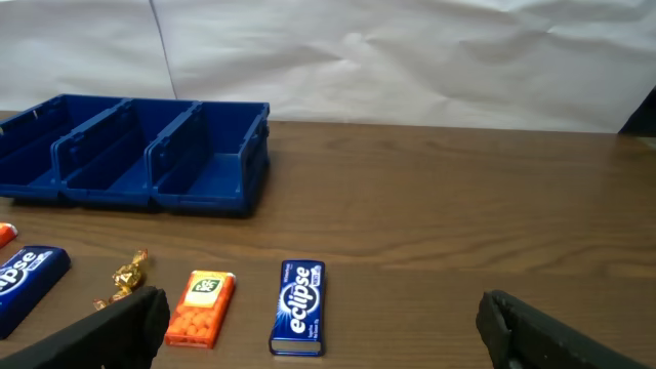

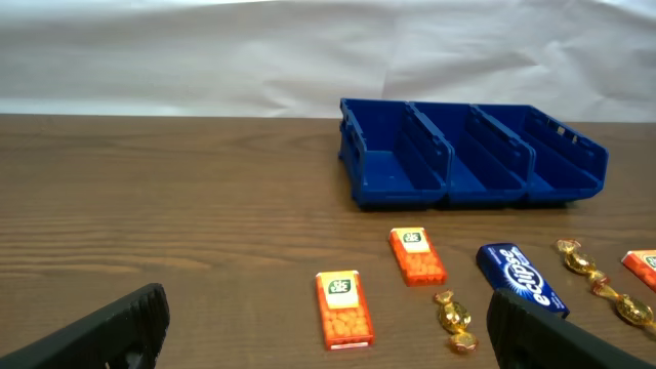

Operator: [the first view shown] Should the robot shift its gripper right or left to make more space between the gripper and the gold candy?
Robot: right
